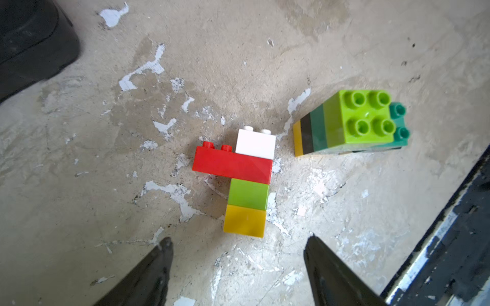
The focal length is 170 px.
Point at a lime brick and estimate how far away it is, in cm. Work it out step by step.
Location: (249, 193)
Edges: (229, 191), (267, 197)
Size in the image = √((267 - 229)² + (197 - 191)²) = 38 px
True size ≈ 3.1 cm
Depth = focal length · true size / size in the image = 170 · 3.1 / 38 = 13.9 cm
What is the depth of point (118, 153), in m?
0.16
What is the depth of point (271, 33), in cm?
19.4
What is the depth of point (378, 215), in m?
0.18
